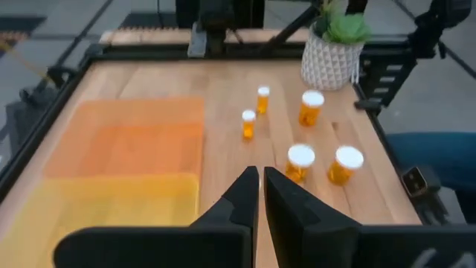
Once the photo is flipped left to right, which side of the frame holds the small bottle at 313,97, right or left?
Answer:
Left.
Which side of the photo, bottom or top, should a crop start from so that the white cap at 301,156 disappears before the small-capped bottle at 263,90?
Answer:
Bottom.
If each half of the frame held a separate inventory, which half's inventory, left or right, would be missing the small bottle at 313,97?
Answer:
Left.
